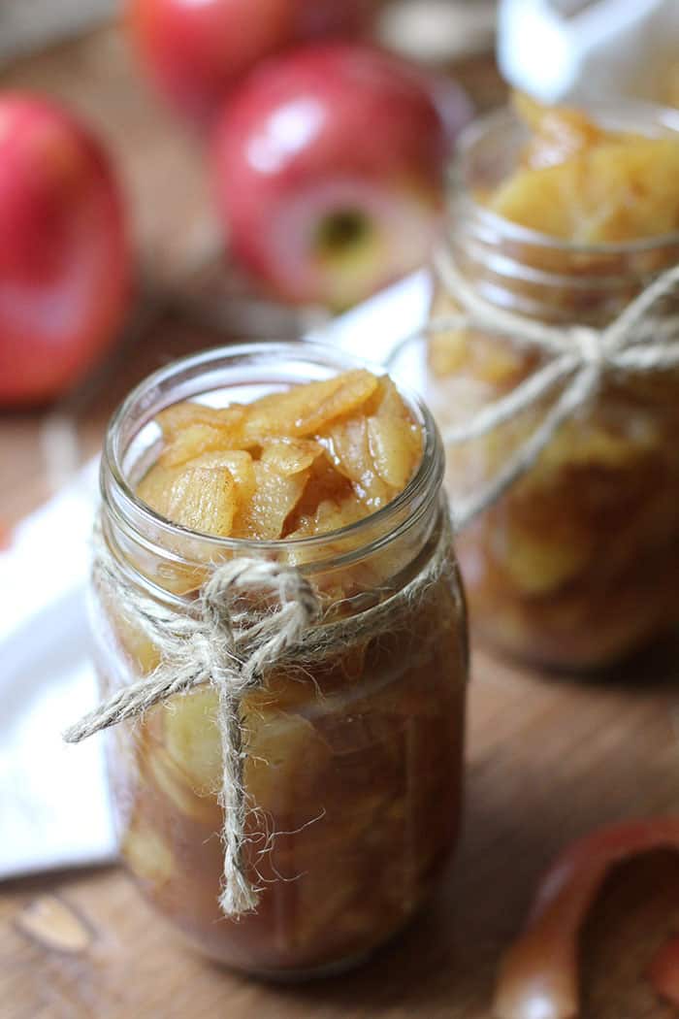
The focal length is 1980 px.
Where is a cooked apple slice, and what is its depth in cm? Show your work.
Position in the image: (307, 407)
Opposite edges: (243, 430), (376, 380)
Apparent size = sqrt((376 - 243)^2 + (430 - 380)^2) = 142 px
True size ≈ 2.8 cm
Depth = focal length * true size / apparent size = 1980 * 2.8 / 142 = 39.0 cm
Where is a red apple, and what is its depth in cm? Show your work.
Position in the image: (332, 172)
Opposite edges: (313, 301), (346, 44)
Apparent size = sqrt((346 - 313)^2 + (301 - 44)^2) = 259 px
True size ≈ 8.5 cm
Depth = focal length * true size / apparent size = 1980 * 8.5 / 259 = 65.0 cm
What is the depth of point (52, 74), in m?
0.764
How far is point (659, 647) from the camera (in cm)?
50.9
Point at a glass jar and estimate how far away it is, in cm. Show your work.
Position in the image: (307, 720)
Opposite edges: (250, 348), (322, 970)
Apparent size = sqrt((322 - 250)^2 + (970 - 348)^2) = 626 px
True size ≈ 12.4 cm
Depth = focal length * true size / apparent size = 1980 * 12.4 / 626 = 39.2 cm
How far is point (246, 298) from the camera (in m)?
0.649
